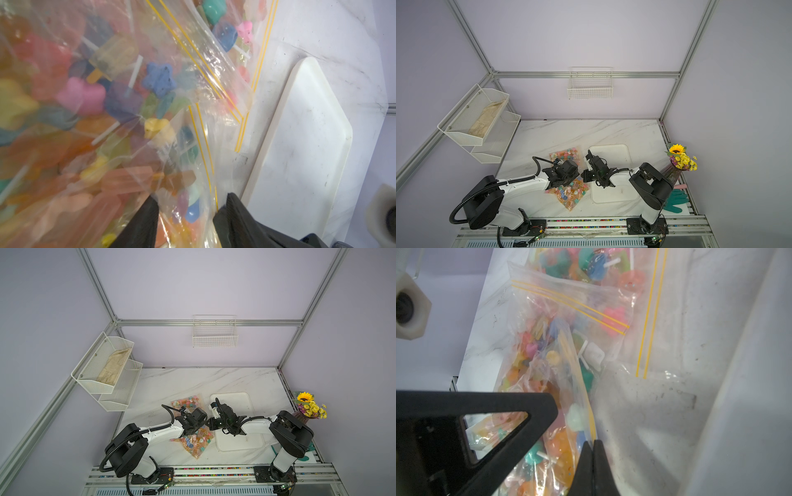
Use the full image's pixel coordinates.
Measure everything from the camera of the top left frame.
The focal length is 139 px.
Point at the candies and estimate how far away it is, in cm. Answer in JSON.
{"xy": [159, 80], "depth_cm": 9.5}
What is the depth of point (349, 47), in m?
0.28
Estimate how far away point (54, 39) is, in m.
0.07
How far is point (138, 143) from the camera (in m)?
0.10
